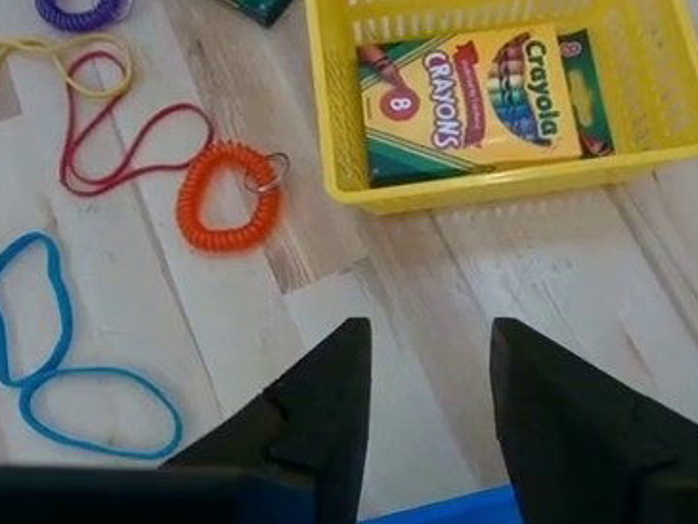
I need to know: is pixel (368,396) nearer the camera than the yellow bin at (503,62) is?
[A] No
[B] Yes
B
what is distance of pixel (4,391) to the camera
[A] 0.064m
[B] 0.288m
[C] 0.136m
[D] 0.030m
B
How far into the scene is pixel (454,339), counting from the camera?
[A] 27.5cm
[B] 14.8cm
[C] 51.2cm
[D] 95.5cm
A
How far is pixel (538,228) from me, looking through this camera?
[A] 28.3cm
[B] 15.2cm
A
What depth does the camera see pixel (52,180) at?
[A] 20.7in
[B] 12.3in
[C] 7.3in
B
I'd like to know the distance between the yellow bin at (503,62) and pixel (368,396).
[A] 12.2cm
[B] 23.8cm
B
